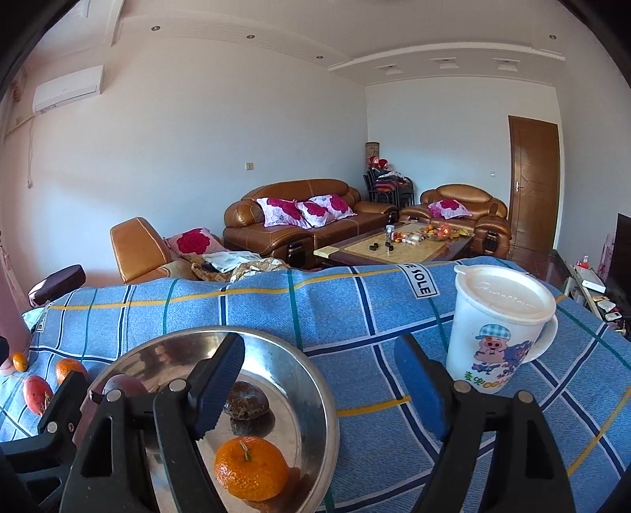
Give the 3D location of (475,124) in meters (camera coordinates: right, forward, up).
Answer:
(2.462, 2.683, 2.314)

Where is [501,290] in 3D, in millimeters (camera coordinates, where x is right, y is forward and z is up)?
(158, 166, -16)

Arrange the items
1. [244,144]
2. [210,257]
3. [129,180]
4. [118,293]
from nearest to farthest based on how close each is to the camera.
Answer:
[118,293], [210,257], [129,180], [244,144]

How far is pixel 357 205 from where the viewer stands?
3.332 meters

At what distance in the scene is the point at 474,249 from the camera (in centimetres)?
242.4

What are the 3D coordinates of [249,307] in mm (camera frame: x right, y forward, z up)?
(-74, 253, -39)

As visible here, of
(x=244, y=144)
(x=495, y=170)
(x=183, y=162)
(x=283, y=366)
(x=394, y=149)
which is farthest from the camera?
(x=394, y=149)

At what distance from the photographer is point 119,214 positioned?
1.656 metres

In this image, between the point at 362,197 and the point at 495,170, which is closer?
the point at 495,170

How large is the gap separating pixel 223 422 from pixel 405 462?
0.148 meters

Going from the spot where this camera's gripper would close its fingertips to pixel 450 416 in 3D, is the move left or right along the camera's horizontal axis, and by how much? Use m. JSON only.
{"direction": "right", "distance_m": 0.038}

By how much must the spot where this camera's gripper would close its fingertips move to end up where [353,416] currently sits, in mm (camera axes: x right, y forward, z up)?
(28, 42, -82)

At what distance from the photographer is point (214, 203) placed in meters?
2.381

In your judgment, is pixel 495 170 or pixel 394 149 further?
pixel 394 149

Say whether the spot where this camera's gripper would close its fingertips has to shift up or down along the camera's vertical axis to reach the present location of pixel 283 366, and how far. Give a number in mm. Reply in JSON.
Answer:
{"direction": "down", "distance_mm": 46}

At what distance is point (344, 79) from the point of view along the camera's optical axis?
325.3 centimetres

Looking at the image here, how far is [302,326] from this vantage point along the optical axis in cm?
24.6

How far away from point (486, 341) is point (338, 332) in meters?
0.147

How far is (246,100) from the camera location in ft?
7.475

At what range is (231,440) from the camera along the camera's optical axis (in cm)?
12.0

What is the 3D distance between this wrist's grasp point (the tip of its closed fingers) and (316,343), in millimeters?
116

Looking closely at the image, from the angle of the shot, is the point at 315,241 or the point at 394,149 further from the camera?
the point at 394,149

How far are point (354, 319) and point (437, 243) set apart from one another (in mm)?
1643

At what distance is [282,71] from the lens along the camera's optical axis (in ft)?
8.048

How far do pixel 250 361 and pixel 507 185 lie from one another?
13.379ft

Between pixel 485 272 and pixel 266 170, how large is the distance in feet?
9.671

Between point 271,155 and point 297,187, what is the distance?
0.539 metres
